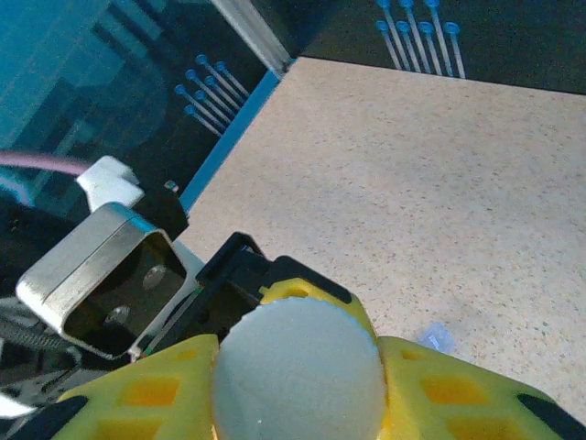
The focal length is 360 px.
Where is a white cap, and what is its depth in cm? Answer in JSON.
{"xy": [298, 368], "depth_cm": 7.7}
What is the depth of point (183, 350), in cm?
8.2
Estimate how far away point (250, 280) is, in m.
0.17
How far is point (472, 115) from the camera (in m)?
0.47
